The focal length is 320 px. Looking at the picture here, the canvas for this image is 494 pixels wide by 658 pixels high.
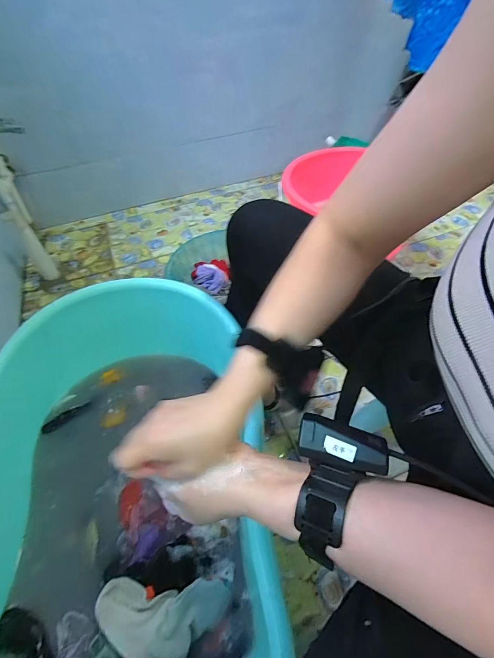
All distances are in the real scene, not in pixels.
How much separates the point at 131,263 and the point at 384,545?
1034mm

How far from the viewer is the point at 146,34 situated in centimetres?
86.3

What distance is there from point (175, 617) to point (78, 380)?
1.479 ft

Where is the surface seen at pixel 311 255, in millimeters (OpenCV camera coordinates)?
(58, -68, 289)

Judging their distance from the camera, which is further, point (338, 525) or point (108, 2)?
point (108, 2)

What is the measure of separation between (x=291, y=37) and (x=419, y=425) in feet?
4.558

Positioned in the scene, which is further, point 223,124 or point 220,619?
point 223,124

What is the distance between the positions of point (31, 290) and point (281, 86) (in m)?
1.166

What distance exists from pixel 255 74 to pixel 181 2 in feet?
1.103

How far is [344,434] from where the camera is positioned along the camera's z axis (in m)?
0.266

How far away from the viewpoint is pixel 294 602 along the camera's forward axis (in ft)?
1.799

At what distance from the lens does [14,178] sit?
1013 millimetres

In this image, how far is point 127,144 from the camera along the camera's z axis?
43.19 inches

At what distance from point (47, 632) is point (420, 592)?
544 mm

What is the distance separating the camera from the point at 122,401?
0.681m

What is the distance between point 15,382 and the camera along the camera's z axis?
61.7 centimetres

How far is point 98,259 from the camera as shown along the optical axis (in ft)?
3.480

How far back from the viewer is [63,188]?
1121mm

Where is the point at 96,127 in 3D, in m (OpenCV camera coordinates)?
(-0.500, -0.668, 1.018)

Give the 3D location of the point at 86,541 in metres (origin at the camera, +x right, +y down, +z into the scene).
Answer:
(-0.272, 0.356, 0.547)

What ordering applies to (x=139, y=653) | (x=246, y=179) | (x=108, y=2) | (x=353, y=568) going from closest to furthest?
1. (x=353, y=568)
2. (x=139, y=653)
3. (x=108, y=2)
4. (x=246, y=179)

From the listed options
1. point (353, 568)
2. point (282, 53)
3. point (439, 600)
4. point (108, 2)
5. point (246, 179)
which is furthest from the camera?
point (246, 179)
